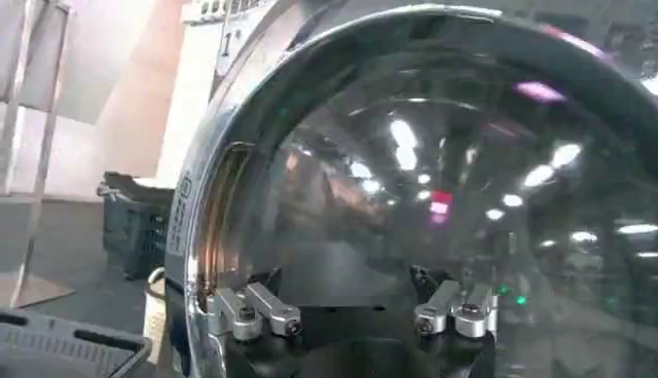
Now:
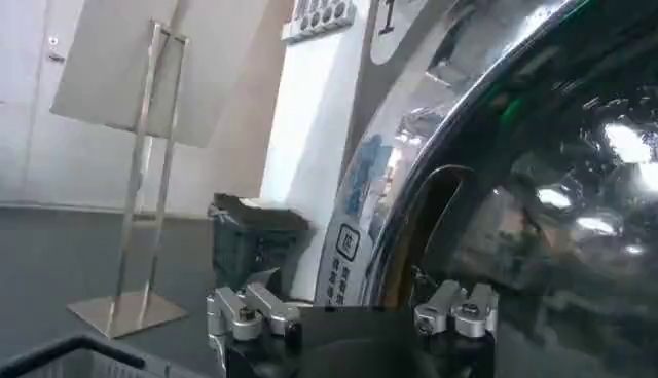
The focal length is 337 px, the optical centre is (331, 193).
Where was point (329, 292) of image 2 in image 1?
[176, 219]
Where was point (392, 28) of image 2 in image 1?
[227, 53]
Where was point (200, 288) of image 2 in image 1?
[90, 267]
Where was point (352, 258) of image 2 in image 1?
[187, 196]
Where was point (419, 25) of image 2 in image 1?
[240, 56]
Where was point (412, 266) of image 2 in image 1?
[224, 201]
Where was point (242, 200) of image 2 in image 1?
[136, 180]
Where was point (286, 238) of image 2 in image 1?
hidden
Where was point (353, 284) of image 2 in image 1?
[187, 211]
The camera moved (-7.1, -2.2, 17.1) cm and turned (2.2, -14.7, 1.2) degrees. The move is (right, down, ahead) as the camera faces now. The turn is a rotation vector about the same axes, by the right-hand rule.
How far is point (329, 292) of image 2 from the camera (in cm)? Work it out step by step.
Match in image 1: (176, 219)
Lens distortion: small
Corrected for the turn = (176, 219) rotated by (-2.2, 14.7, -1.2) degrees = (272, 232)
Parallax in y = 232 - 292 = -60 px
Pixels from centre = 232 - 193 = 39 px
Depth = (focal length * move down - pixels from centre * move ahead) / parallax = (337 * (-2.2) - 39 * 17.1) / (-60) = (-741.4 - 666.9) / (-60) = -1408.3 / (-60) = 23.5 cm
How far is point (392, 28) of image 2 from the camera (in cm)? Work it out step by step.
Match in image 1: (227, 53)
Lens distortion: small
Corrected for the turn = (227, 53) rotated by (-2.2, 14.7, -1.2) degrees = (315, 75)
Parallax in x = 315 - 392 = -77 px
Pixels from centre = 315 - 331 = -16 px
Depth = (focal length * move right - pixels from centre * move ahead) / parallax = (337 * (-7.1) - (-16) * 17.1) / (-77) = (-2392.7 - (-273.6)) / (-77) = -2119.1 / (-77) = 27.5 cm
